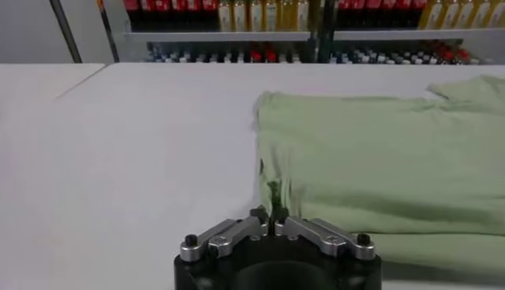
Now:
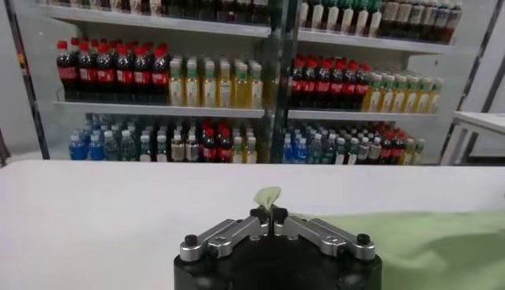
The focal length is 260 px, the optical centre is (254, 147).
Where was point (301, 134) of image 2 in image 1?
[348, 57]
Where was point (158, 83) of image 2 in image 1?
[208, 9]
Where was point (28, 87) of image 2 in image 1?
[104, 22]
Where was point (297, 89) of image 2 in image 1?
[345, 7]
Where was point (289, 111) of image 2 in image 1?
[336, 32]
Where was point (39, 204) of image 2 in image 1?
[136, 85]
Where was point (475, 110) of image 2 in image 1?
out of view
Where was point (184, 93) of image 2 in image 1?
[232, 18]
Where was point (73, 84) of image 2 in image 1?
[137, 15]
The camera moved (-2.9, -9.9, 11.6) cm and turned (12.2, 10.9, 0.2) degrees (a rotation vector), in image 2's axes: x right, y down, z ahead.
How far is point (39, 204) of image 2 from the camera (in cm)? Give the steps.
In image 1: (136, 85)
Lens distortion: small
With the camera's turn undone = (136, 85) rotated by (-12.2, -10.9, -0.2) degrees = (74, 138)
Shift in y = 138 - 204 = -66 px
Pixels from centre = 138 - 147 = -9 px
Depth = (focal length * move down - pixels from centre * move ahead) / shift = (260 * (-9.9) - (-9) * 11.6) / (-66) = (-2574 - (-104.4)) / (-66) = -2469.6 / (-66) = 37.4 cm
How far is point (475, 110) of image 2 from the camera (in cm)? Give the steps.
In image 1: out of view, so can't triangulate
Depth by eye: about 218.1 cm
